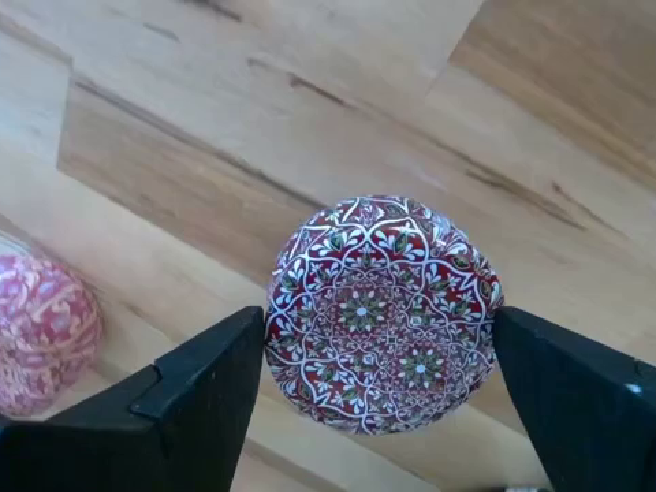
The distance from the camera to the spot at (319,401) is 0.11 m.
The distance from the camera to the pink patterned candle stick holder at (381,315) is 0.10 m.
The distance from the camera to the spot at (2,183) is 0.17 m.
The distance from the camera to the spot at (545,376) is 0.08 m.
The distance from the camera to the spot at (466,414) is 0.17 m.
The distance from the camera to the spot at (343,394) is 0.11 m.
